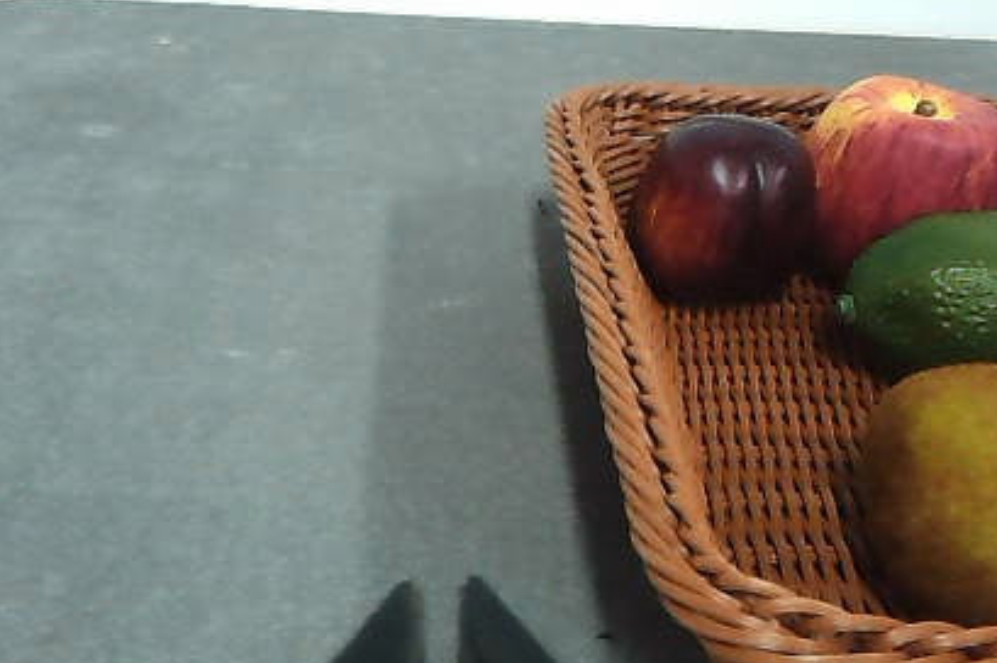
Q1. Going sideways from the right border of the picture to the green fruit at (964,286), would the path cross the red fruit at (725,193)'s horizontal position?
A1. no

Q2. Counting pixel columns from the left edge, does the green fruit at (964,286) sit in a lower-numbered column than the red fruit at (725,193)?
A2. no

